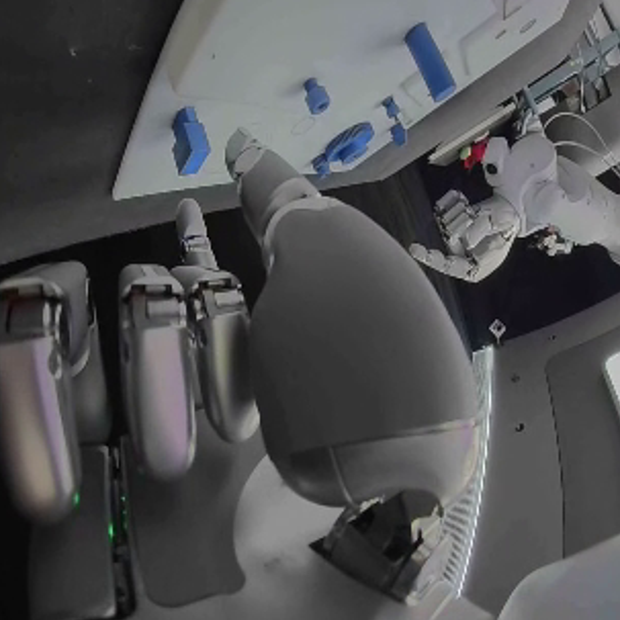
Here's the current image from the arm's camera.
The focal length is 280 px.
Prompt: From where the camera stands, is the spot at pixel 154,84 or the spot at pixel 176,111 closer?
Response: the spot at pixel 154,84

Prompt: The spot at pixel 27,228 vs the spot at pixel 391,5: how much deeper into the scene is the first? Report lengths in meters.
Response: 0.029 m

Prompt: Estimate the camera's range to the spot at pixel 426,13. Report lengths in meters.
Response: 0.117 m

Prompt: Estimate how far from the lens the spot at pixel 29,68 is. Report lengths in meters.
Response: 0.049 m

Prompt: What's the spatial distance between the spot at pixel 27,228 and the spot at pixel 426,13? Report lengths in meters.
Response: 0.302 m

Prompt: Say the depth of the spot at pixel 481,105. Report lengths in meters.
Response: 0.473 m

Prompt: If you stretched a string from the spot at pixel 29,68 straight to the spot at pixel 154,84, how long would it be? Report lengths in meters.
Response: 0.058 m

